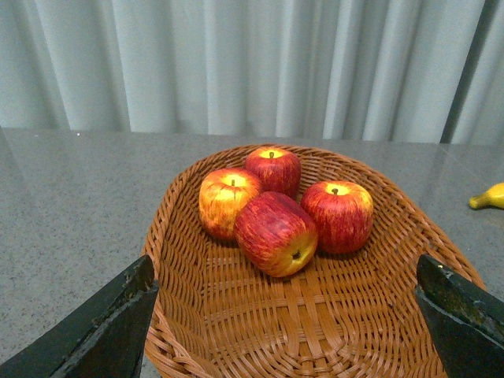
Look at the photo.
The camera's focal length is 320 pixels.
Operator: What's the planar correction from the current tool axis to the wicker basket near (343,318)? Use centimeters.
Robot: right: 6.5, down: 14.2
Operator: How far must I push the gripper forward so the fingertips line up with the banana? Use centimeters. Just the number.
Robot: 27.9
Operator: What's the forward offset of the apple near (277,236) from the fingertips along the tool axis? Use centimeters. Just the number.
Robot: 12.4
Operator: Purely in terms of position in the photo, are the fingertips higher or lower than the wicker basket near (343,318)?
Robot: higher
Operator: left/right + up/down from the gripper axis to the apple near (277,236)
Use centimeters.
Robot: right: 1.2, down: 8.7
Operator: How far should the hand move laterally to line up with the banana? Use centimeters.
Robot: right: 30.8
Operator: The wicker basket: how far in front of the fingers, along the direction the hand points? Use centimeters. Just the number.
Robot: 9.0
